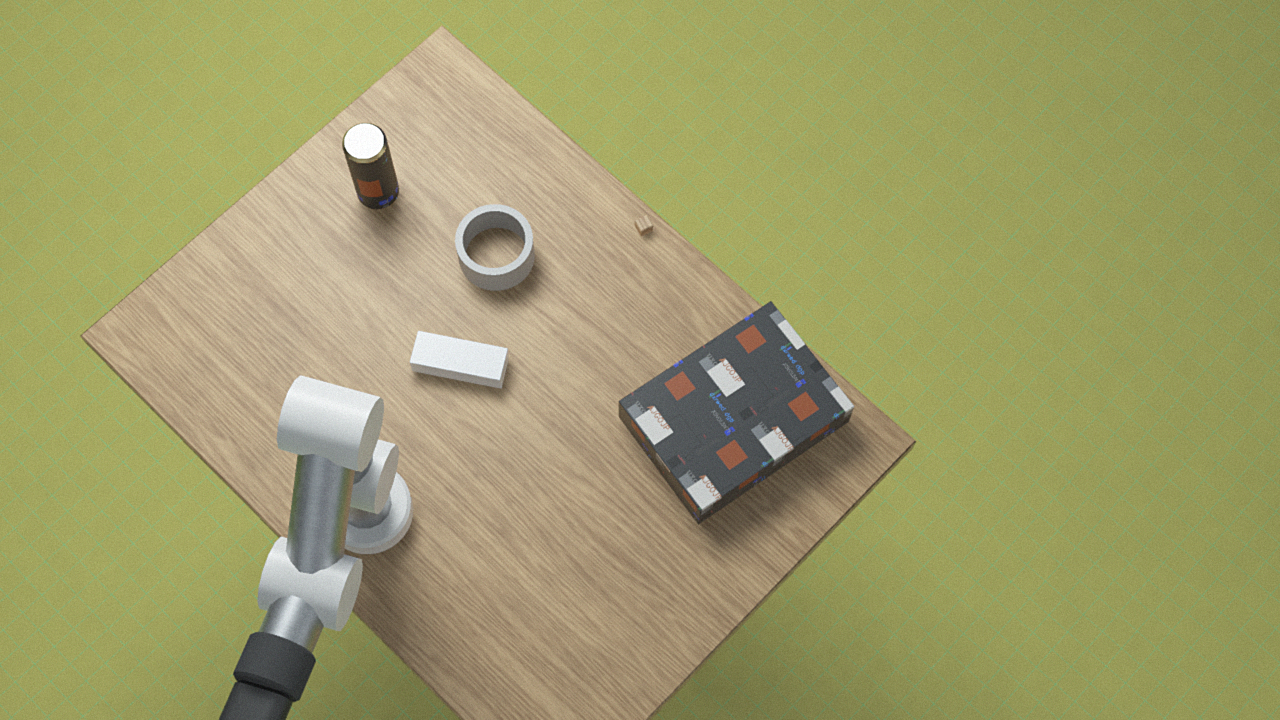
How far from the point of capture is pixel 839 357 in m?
3.107

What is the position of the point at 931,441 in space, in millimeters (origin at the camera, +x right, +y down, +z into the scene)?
(484, 135, 3055)

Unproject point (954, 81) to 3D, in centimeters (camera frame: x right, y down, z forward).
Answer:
(56.4, -50.0, 330.0)

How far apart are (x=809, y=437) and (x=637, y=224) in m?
0.351

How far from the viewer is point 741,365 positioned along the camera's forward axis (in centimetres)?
214.6

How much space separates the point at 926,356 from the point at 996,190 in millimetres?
342

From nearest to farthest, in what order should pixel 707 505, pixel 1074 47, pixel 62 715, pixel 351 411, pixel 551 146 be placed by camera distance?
pixel 351 411, pixel 707 505, pixel 551 146, pixel 62 715, pixel 1074 47

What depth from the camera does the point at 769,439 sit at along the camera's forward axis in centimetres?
211.3

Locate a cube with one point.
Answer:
[643, 225]

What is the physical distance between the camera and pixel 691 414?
2.124m

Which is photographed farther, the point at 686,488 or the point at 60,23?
the point at 60,23

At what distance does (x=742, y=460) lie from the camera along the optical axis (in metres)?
2.104

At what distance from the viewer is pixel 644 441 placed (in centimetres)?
213.1

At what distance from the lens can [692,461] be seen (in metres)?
2.103

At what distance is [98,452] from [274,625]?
1299 mm

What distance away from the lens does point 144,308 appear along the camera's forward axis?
2227 millimetres

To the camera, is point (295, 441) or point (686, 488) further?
point (686, 488)

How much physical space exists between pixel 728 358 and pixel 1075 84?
142.4 cm
